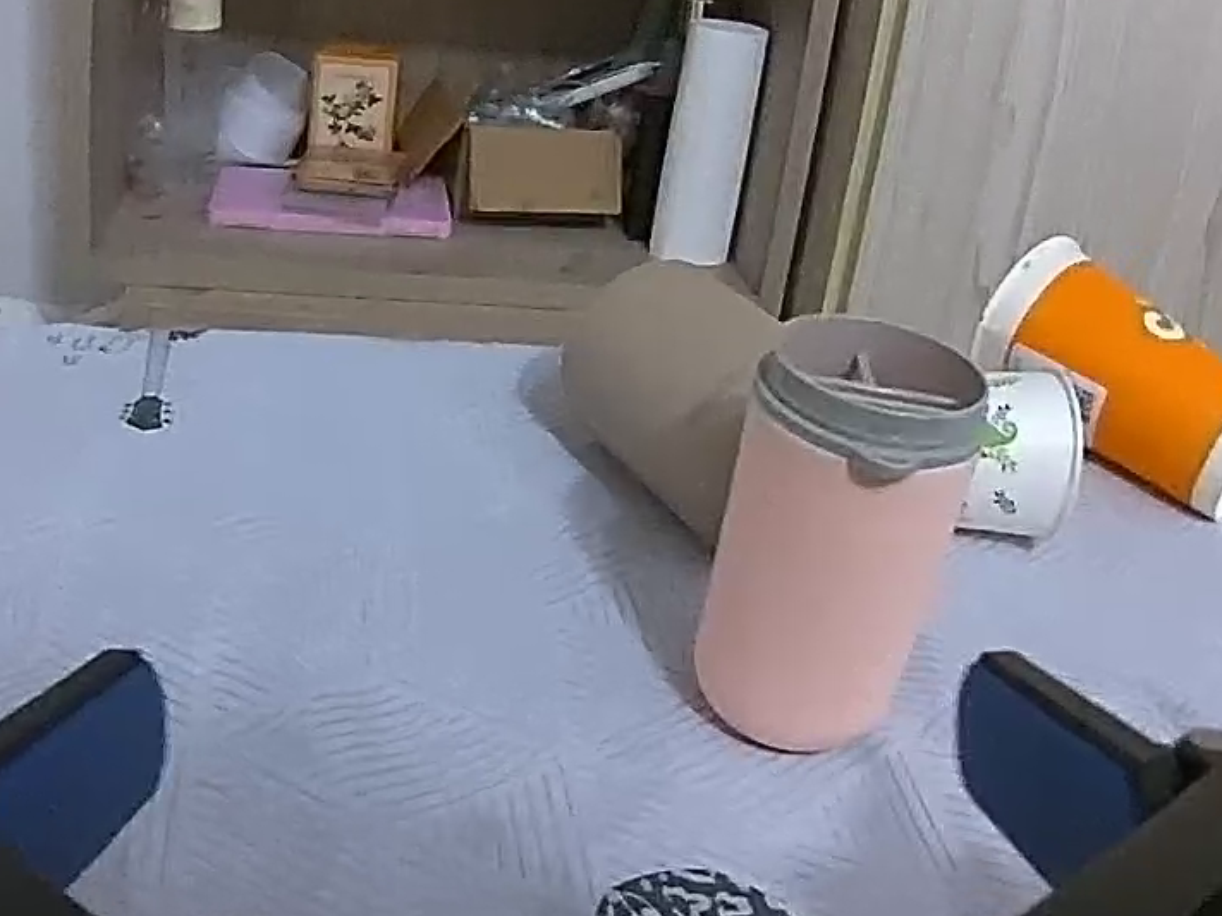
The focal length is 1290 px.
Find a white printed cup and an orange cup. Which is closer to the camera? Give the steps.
White printed cup: at (1023, 452), depth ≈ 43.5 cm
Orange cup: at (1135, 375), depth ≈ 51.1 cm
Comparison: 43.5 < 51.1
Closer: white printed cup
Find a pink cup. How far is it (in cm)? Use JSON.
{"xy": [829, 547], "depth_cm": 31.1}
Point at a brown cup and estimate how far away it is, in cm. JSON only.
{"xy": [648, 389], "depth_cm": 43.4}
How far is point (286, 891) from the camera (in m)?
0.28
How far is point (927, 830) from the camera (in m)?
0.32
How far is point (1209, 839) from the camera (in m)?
0.08
